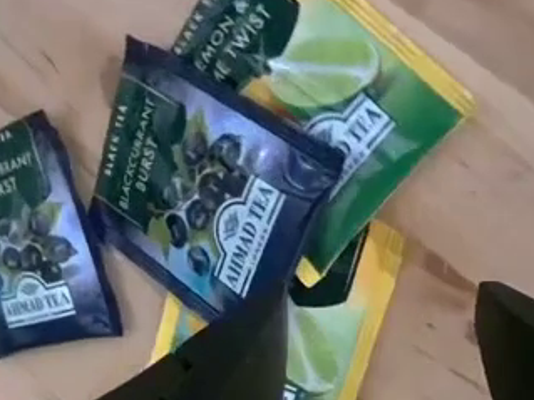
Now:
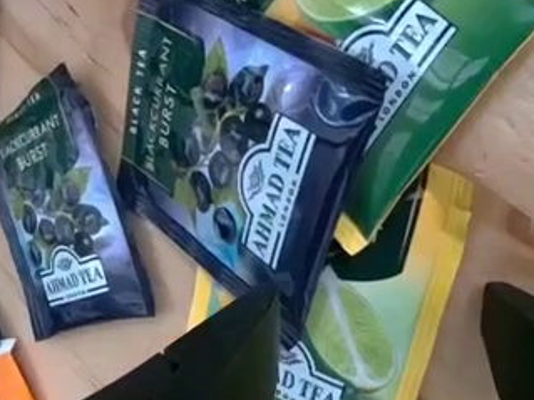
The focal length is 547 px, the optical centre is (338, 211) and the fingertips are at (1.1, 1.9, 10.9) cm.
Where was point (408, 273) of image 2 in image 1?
[351, 301]
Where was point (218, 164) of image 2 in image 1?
[195, 210]
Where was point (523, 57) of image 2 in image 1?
[443, 147]
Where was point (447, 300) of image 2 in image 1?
[382, 322]
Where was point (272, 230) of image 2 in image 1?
[243, 266]
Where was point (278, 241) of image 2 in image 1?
[249, 276]
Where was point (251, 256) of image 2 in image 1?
[223, 287]
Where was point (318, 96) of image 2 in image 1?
[288, 165]
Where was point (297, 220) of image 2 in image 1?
[266, 259]
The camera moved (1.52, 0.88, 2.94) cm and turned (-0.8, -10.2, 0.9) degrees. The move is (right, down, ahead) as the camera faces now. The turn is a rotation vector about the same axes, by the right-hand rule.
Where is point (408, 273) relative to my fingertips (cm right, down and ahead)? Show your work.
Match in image 1: (351, 301)
Lens distortion: small
Without the rotation = (351, 301) rotated by (0.8, 10.2, -0.9) degrees = (451, 294)
Disparity in x = 451 - 408 = 43 px
Pixels from centre = 451 - 338 = 113 px
Depth = (focal length * move right - pixels from centre * move ahead) / disparity = (547 * 1.52 - 113 * 2.94) / 43 = (831.44 - 332.22) / 43 = 499.22 / 43 = 11.6 cm
Right of the camera = (x - centre x) * depth / focal length = (408 - 338) * 11.6 / 547 = 1.5 cm
Down from the camera = (y - centre y) * depth / focal length = (273 - 211) * 11.6 / 547 = 1.3 cm
Offset = (right, down, depth) - fingertips = (1.5, 1.3, 11.6) - (1.1, 1.9, 10.9) = (0.4, -0.6, 0.7) cm
Between the fingers? maybe
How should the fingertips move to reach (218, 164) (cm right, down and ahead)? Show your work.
Match in image 1: (195, 210)
Lens distortion: small
Without the rotation = (195, 210) rotated by (0.8, 10.2, -0.9) degrees = (295, 204)
Disparity in x = 295 - 218 = 77 px
Pixels from centre = 295 - 338 = -43 px
Depth = (focal length * move right - pixels from centre * move ahead) / disparity = (547 * 1.52 - (-43) * 2.94) / 77 = (831.44 - (-126.42)) / 77 = 957.86 / 77 = 12.4 cm
Right of the camera = (x - centre x) * depth / focal length = (218 - 338) * 12.4 / 547 = -2.7 cm
Down from the camera = (y - centre y) * depth / focal length = (164 - 211) * 12.4 / 547 = -1.1 cm
Offset = (right, down, depth) - fingertips = (-2.7, -1.1, 12.4) - (1.1, 1.9, 10.9) = (-3.8, -3.0, 1.5) cm
Between the fingers? no
